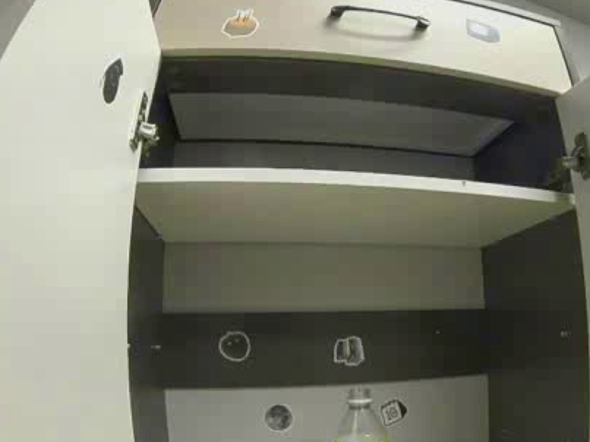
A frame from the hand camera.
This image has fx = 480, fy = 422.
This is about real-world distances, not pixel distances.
Input: How distant is point column 432, row 94 from point column 111, row 92? No need to be exact.
Output: 0.38 metres.
Input: distance camera point column 422, row 218
No need to be exact.
Output: 0.57 metres.
Input: What distance is point column 198, row 365 from the camera at? No need to be exact.
Output: 0.62 metres.
Input: Quick one: depth of point column 432, row 94? No need to be exact.
Output: 0.55 metres.
Input: Estimate how far from the lens point column 347, row 309 is. No need to be exact.
Output: 0.67 metres.
Input: What's the camera's distance to point column 54, row 296? No need to be exact.
Output: 0.24 metres.
Input: Camera-to-point column 111, row 92 range? No need to be exact.
Output: 0.33 metres.
